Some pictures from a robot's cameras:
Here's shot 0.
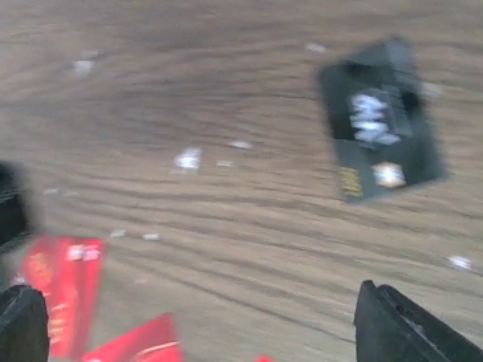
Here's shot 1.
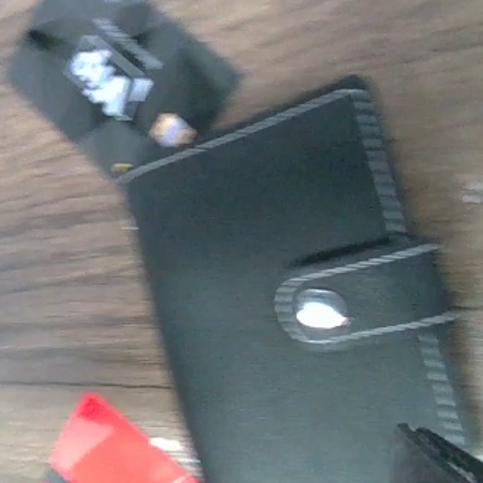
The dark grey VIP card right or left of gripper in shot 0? Right
